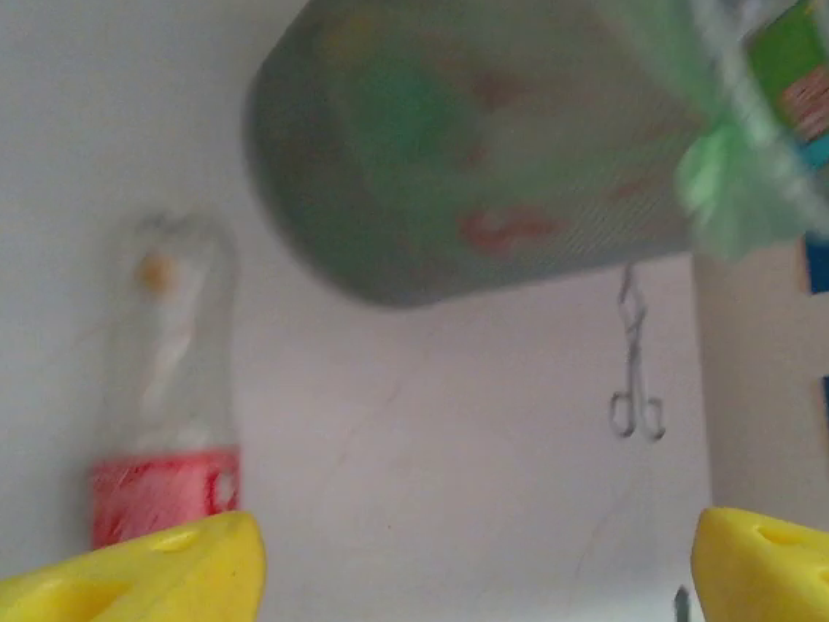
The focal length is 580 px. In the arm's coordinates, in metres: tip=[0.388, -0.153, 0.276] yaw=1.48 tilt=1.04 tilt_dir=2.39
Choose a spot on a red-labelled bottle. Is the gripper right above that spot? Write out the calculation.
Red-labelled bottle: at (164, 415)
Spot straight below the gripper: (102, 519)
Offset right in the image ≈ 0.031 m
Offset up in the image ≈ 0.050 m
Image right, in the arm's axes = (cos(yaw), sin(yaw)) = (cos(1.48), sin(1.48)) = (0.091, 0.996)
Image up, in the arm's axes = (-sin(yaw), cos(yaw)) = (-0.996, 0.091)
Move = offset right × image right + offset up × image up = 0.031 × (0.091, 0.996) + 0.050 × (-0.996, 0.091) = (-0.047, 0.035) m
Target = tip + move = (0.388, -0.153) + (-0.047, 0.035) = (0.341, -0.118) m
Distance to move = √((-0.047)² + 0.035²) = 0.059 m
Lined up (within 0.02 m)? 0.059 ≥ 0.02, so no
